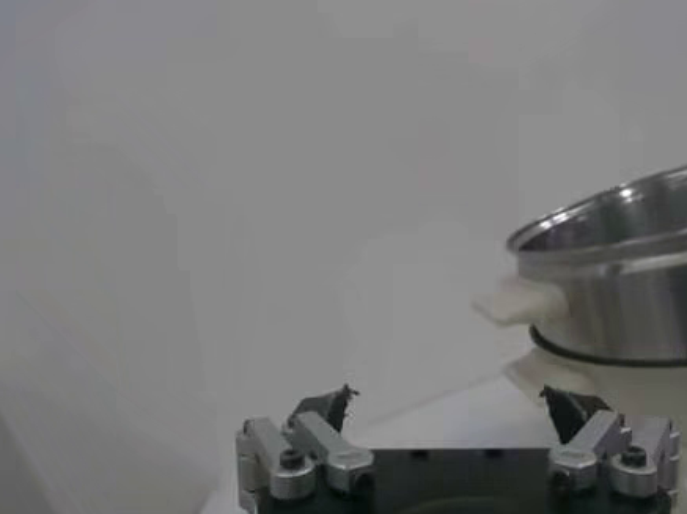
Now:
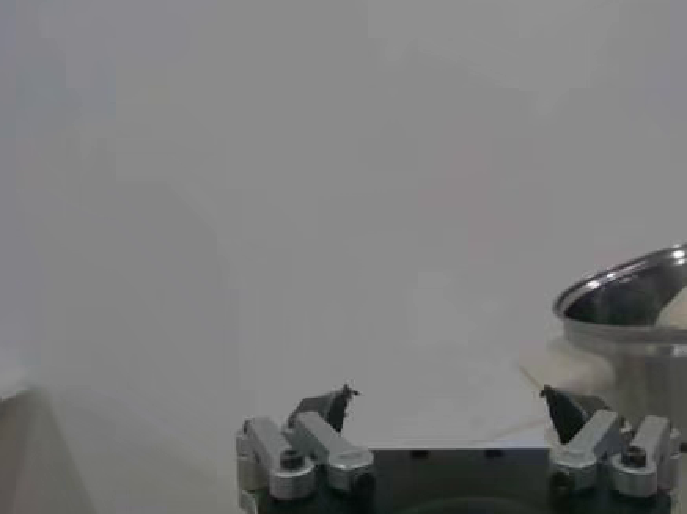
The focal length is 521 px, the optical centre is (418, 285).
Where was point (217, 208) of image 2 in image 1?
[158, 173]
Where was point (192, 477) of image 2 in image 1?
[153, 453]
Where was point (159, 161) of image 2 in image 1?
[90, 125]
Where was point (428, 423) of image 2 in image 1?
[391, 381]
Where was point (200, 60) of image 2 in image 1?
[126, 15]
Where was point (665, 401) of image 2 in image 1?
[617, 321]
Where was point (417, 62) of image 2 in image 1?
[358, 13]
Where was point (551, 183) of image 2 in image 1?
[499, 134]
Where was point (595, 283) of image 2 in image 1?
[547, 224]
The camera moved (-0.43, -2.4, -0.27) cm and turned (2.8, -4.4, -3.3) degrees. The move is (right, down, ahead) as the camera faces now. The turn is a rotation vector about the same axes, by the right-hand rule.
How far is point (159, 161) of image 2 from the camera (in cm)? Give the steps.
Same point in image 1: (90, 125)
Lens distortion: small
With the camera's turn undone = (90, 125) rotated by (-2.8, 4.4, 3.3) degrees = (156, 142)
Disparity in y = 142 - 161 = -19 px
Pixels from centre = 142 - 285 = -143 px
Depth = (focal length · move down - pixels from centre · move ahead) / disparity = (521 · (-2.4) - (-143) · (-0.27)) / (-19) = (-1250.4 - 38.61) / (-19) = -1289.01 / (-19) = 67.8 cm
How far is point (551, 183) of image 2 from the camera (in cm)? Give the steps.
Same point in image 1: (499, 134)
Lens distortion: small
With the camera's turn undone = (499, 134) rotated by (-2.8, 4.4, 3.3) degrees = (547, 165)
Disparity in y = 165 - 183 = -18 px
Pixels from centre = 165 - 285 = -120 px
Depth = (focal length · move down - pixels from centre · move ahead) / disparity = (521 · (-2.4) - (-120) · (-0.27)) / (-18) = (-1250.4 - 32.4) / (-18) = -1282.8 / (-18) = 71.3 cm
